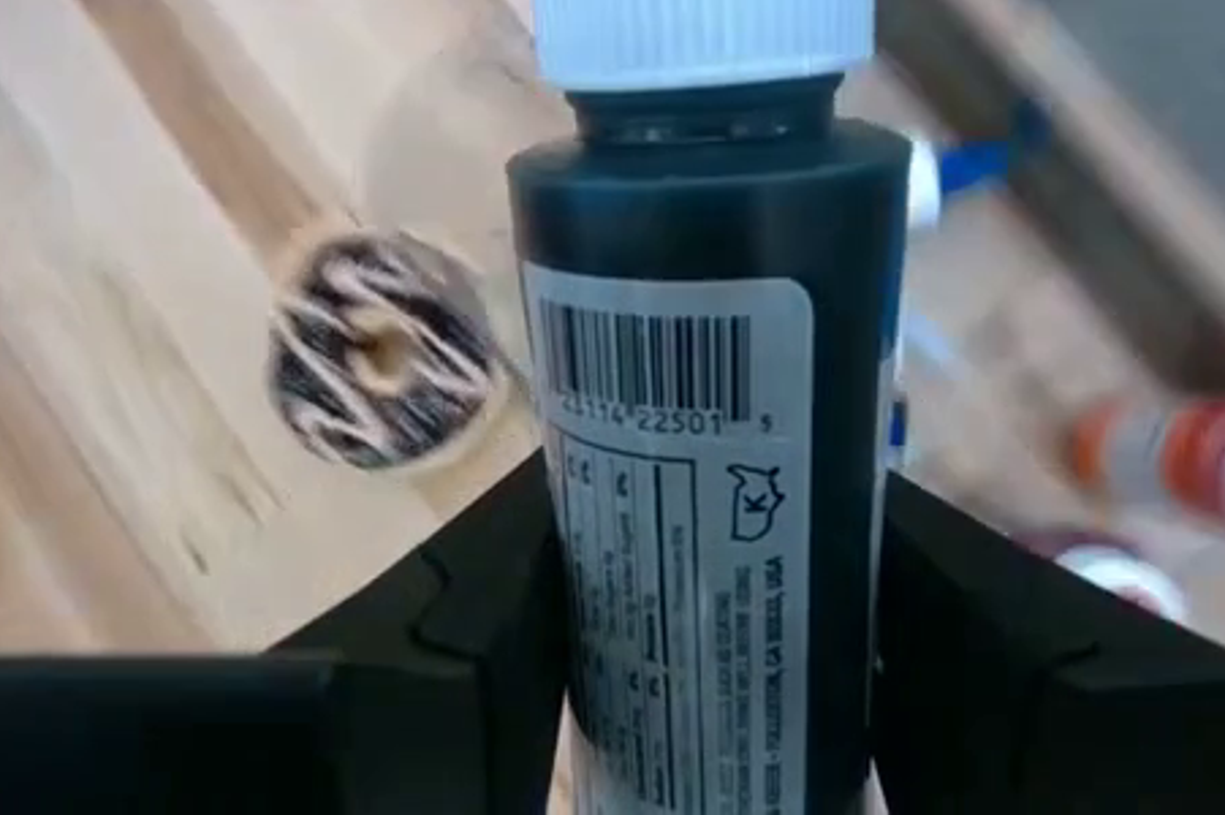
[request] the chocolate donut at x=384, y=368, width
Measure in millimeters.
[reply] approx. 73 millimeters
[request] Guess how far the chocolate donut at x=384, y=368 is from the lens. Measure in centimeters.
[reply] approx. 28.5 centimeters
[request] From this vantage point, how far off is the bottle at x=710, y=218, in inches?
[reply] approx. 2.5 inches
